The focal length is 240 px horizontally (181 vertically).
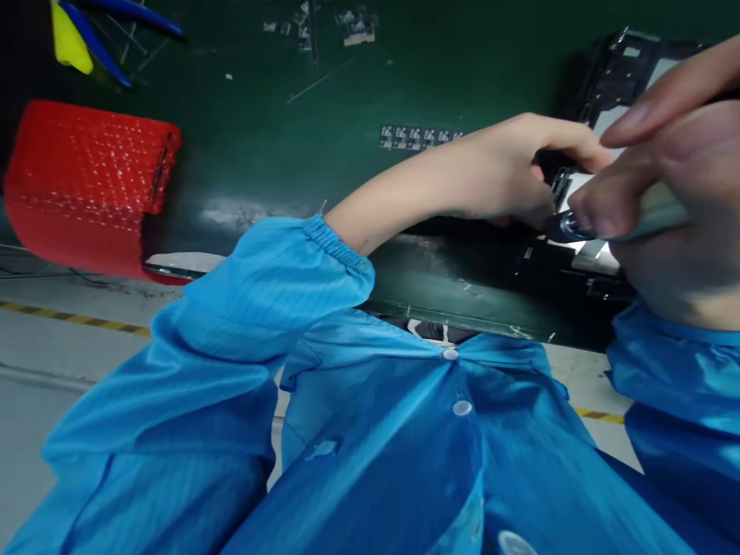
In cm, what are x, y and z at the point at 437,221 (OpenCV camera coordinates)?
(6.2, -6.8, 22.3)

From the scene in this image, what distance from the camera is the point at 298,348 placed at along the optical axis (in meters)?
0.402

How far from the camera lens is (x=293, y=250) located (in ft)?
0.420

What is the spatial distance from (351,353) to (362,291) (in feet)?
0.817

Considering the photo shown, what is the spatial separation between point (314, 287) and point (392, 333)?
0.834ft

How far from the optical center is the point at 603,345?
0.765ft

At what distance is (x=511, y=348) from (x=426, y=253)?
0.965ft

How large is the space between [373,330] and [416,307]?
0.173 metres

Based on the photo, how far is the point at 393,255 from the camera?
22.2 cm

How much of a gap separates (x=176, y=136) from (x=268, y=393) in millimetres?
318

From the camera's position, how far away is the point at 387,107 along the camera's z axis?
202mm

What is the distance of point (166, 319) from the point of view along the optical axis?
0.592 ft

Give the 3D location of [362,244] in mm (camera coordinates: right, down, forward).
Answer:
(-4, -25, 138)

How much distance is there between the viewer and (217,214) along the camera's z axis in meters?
0.216

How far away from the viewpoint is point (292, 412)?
37.5 cm

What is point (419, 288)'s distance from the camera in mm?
225

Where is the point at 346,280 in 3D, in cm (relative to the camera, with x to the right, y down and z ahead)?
(-1.6, 0.3, 16.2)

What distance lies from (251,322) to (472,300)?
186mm
